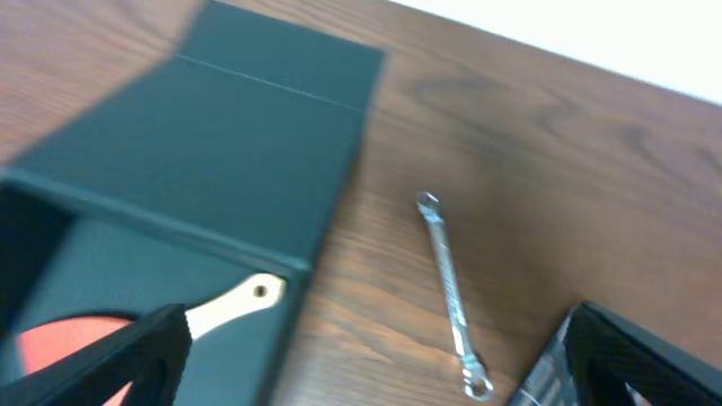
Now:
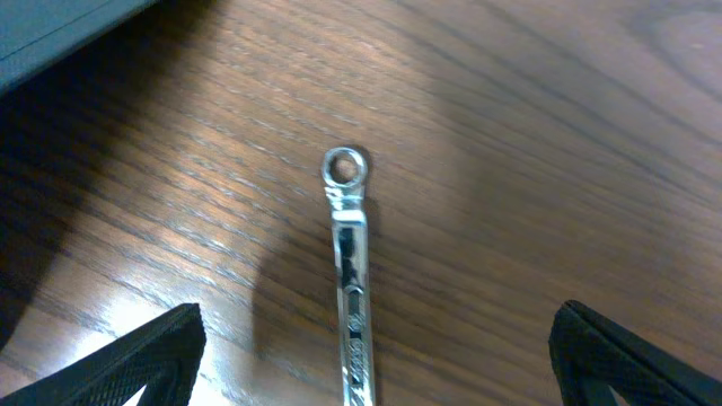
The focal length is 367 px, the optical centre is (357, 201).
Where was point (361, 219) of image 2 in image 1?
[437, 221]
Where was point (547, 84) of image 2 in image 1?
[504, 155]
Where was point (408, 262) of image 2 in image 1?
[459, 237]
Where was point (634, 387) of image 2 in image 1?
on the gripper
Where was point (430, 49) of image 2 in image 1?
[451, 148]
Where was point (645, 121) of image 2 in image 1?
[551, 165]
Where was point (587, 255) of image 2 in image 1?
[535, 226]
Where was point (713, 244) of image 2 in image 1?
[591, 214]
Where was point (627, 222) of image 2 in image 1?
[550, 210]
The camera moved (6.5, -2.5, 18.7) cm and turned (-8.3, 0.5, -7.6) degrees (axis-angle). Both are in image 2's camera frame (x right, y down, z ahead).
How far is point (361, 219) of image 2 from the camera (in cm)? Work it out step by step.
Match in image 1: (437, 221)
Lens distortion: small
With the camera's turn undone = (437, 221) rotated by (8.3, -0.5, 7.6) degrees = (434, 178)
Shift in x = 434 - 361 = 73 px
Pixels from centre = 434 - 357 = 77 px
Depth = (focal length · move right - pixels from centre · move ahead) / shift = (367 · 6.5 - 77 · 18.7) / 73 = (2385.5 - 1439.9) / 73 = 945.6 / 73 = 13.0 cm
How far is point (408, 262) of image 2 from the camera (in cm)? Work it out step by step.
Match in image 1: (459, 237)
Lens distortion: small
With the camera's turn undone = (459, 237) rotated by (8.3, -0.5, 7.6) degrees = (453, 197)
Shift in y = 197 - 262 = -65 px
Pixels from centre = 197 - 201 = -4 px
Depth = (focal length · move down - pixels from centre · move ahead) / shift = (367 · (-2.5) - (-4) · 18.7) / (-65) = (-917.5 - (-74.8)) / (-65) = -842.7 / (-65) = 13.0 cm
